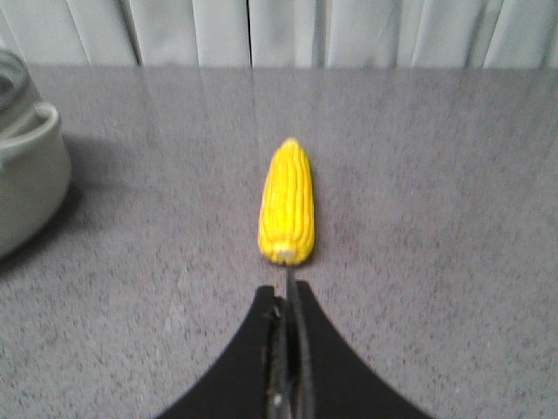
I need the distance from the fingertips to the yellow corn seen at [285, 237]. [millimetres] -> ~253 mm
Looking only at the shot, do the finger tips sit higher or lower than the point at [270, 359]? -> higher
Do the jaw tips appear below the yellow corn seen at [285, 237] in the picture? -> yes
